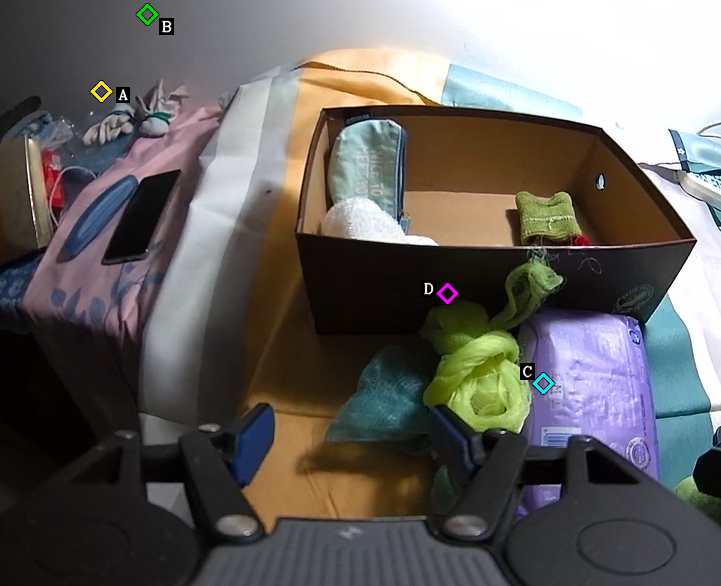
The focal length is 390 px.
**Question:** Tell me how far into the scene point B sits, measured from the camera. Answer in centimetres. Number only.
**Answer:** 50.9

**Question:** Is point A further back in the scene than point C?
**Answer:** Yes

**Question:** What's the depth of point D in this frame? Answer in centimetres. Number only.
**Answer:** 26.2

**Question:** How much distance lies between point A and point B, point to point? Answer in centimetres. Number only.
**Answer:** 22.0

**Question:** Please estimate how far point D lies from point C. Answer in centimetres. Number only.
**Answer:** 8.8

